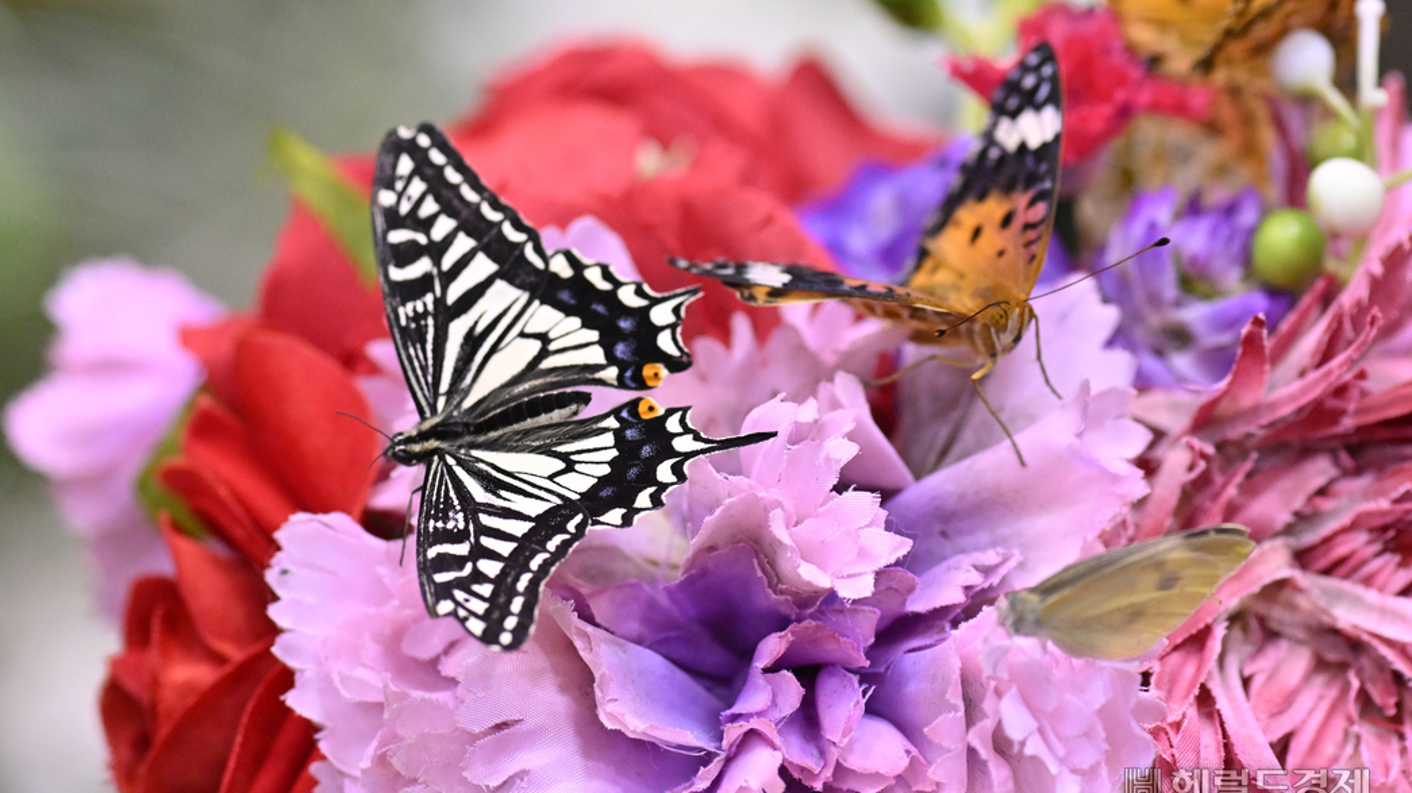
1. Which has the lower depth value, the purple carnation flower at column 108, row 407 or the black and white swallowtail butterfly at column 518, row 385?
the black and white swallowtail butterfly
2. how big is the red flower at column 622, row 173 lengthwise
about 104 millimetres
